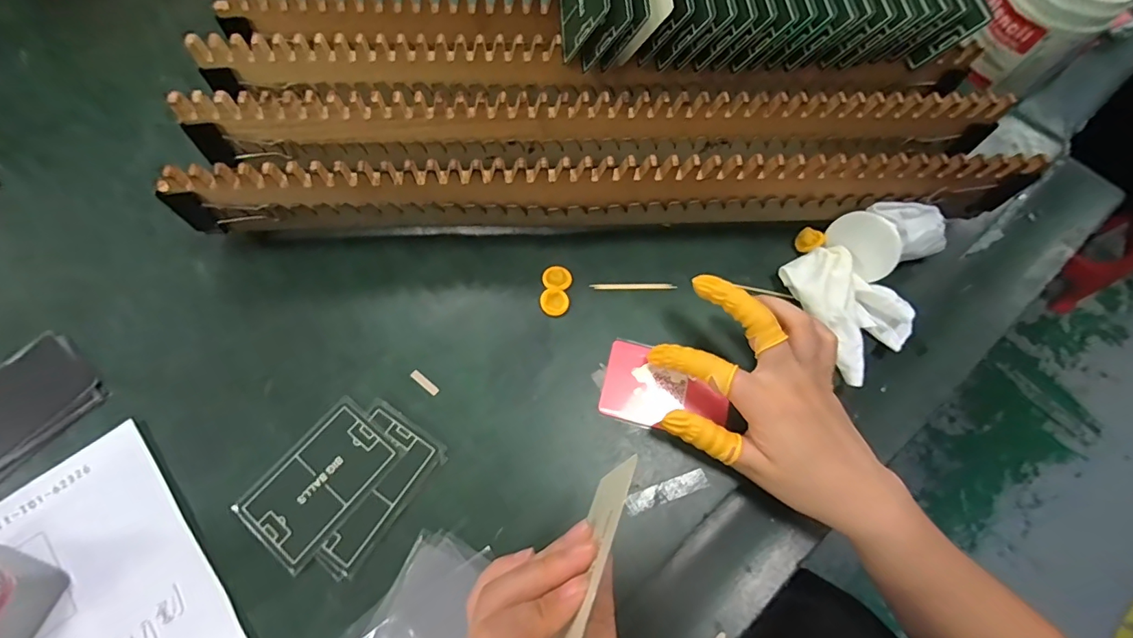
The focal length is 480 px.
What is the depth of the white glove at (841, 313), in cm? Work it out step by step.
Edges: (785, 264), (862, 385)
Real size ~ 10.4 cm
Size in pixels = sqrt((862 - 785)**2 + (385 - 264)**2) = 143 px
Depth = focal length * real size / size in pixels = 480 * 10.4 / 143 = 34.9 cm
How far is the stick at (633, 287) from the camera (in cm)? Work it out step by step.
Edges: (589, 287), (676, 286)
Real size ~ 6.5 cm
Size in pixels = sqrt((676 - 589)**2 + (287 - 286)**2) = 87 px
Depth = focal length * real size / size in pixels = 480 * 6.5 / 87 = 35.9 cm
